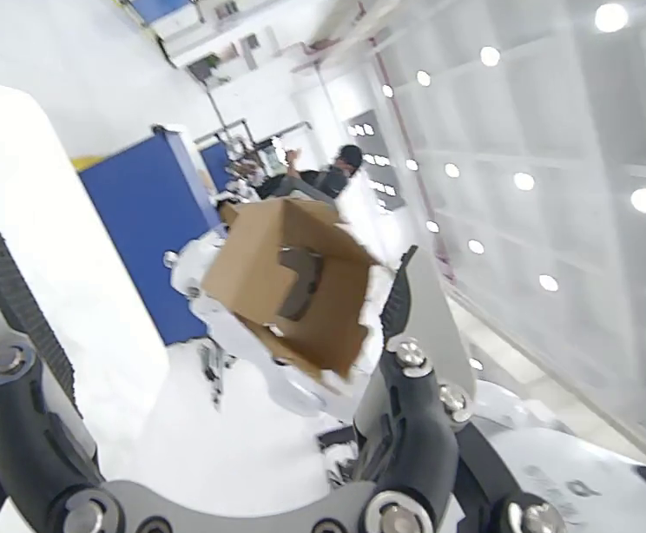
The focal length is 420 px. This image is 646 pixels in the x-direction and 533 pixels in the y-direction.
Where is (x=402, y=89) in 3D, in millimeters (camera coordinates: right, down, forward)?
(1378, -3077, 7456)

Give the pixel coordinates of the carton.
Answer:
[291, 289]

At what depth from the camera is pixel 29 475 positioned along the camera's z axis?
0.195ft

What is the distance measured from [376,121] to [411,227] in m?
2.081

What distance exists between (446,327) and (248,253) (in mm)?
183

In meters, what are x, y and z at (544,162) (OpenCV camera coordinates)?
(2.677, -1.270, 5.516)

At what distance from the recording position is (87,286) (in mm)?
619

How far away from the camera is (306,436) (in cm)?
567.4

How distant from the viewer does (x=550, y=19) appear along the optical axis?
4478 millimetres

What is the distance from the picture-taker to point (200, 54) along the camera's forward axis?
6.317 meters

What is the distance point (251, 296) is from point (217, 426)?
312.2 cm

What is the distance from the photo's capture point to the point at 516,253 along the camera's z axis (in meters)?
6.945

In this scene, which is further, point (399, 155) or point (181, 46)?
point (399, 155)

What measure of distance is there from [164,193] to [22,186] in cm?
62.2

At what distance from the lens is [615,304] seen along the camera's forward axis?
18.352 ft

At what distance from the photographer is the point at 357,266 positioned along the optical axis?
0.951 ft

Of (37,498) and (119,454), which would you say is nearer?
(37,498)

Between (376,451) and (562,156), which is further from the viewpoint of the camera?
(562,156)
